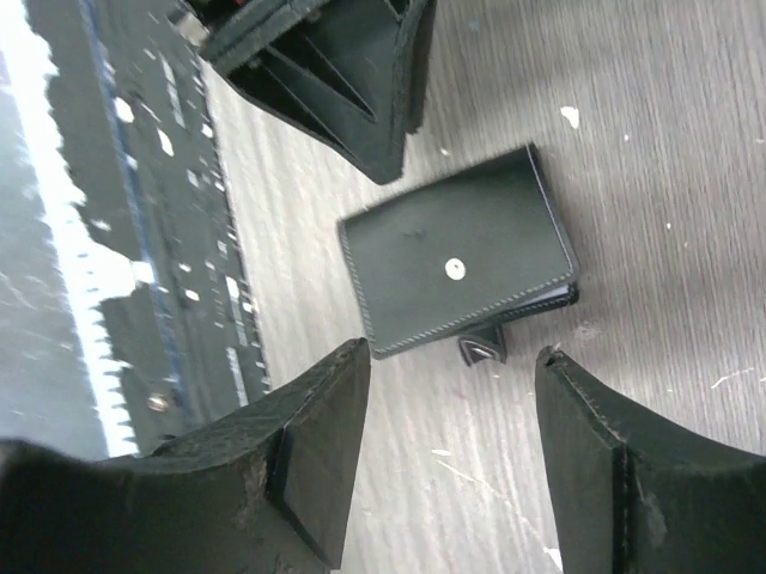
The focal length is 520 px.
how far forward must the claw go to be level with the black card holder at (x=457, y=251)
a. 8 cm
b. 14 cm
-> a
